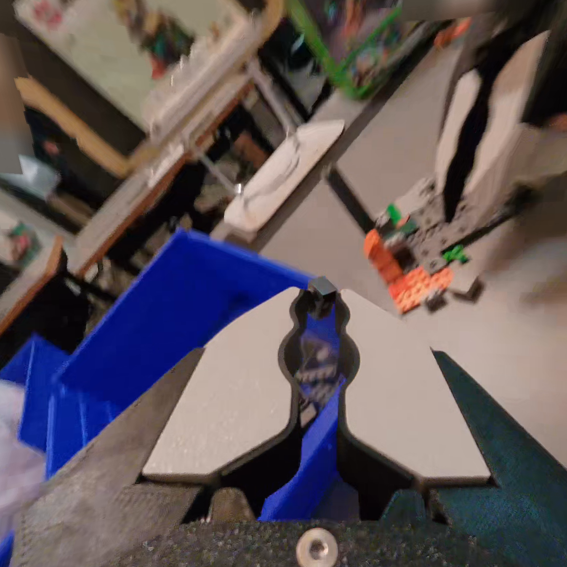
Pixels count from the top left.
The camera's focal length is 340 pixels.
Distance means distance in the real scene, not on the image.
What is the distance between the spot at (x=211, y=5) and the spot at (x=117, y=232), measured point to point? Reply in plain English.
The Euclidean distance from the spot at (x=211, y=5) to the spot at (x=117, y=232) measures 1265 millimetres.
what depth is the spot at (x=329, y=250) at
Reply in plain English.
Looking through the camera, the spot at (x=329, y=250) is about 373 millimetres away.
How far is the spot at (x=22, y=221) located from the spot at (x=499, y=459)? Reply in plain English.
The vector from the spot at (x=22, y=221) to the spot at (x=499, y=459) has a length of 4797 millimetres.
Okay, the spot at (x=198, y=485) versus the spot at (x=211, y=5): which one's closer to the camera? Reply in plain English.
Between the spot at (x=211, y=5) and the spot at (x=198, y=485), the nearer to the camera turns out to be the spot at (x=198, y=485).
